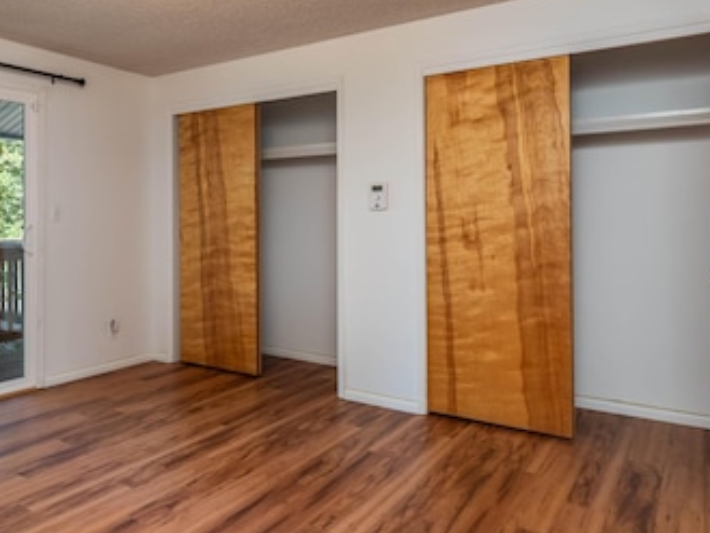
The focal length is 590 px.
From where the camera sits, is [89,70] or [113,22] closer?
[113,22]

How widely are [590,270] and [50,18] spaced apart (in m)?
3.63

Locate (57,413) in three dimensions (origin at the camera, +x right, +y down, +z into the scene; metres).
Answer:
(-1.85, 0.91, 3.39)

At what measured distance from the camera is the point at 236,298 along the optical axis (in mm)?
4493

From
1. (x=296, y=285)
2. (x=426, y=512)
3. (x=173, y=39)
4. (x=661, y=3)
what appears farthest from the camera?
(x=296, y=285)

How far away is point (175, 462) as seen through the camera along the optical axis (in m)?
2.80

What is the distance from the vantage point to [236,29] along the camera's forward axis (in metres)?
3.60

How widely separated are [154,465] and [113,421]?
71 centimetres

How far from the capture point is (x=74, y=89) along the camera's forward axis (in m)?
4.03

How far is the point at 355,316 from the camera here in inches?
156

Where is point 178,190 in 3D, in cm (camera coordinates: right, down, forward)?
(-150, -64, 470)

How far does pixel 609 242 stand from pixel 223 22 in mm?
2698

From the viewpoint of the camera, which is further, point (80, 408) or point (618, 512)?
point (80, 408)

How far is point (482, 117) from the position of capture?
3.50 m

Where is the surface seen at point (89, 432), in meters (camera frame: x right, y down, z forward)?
(-1.49, 0.93, 3.11)

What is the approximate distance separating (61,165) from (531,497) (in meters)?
3.56

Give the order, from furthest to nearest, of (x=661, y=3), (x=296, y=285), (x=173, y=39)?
(x=296, y=285) → (x=173, y=39) → (x=661, y=3)

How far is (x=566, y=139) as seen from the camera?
333cm

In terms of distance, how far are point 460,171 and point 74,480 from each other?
2631 mm

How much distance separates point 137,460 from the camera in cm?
279

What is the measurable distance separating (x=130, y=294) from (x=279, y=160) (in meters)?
1.67

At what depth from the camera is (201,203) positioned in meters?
4.58
